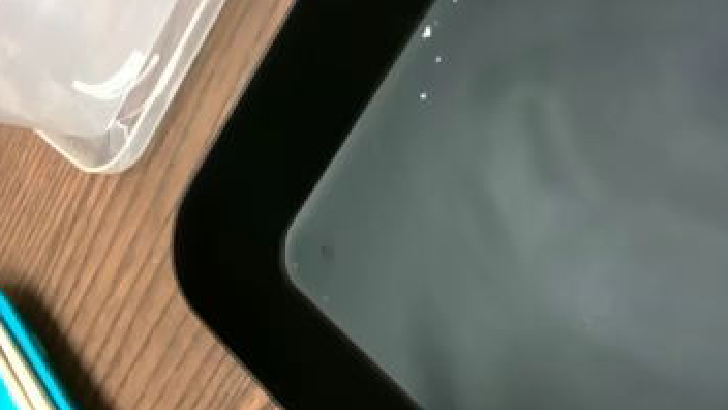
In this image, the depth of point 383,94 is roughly 211 mm.
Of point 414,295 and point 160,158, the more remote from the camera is point 160,158.
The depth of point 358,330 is 203 mm.
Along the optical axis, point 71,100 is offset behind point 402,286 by 40 mm.
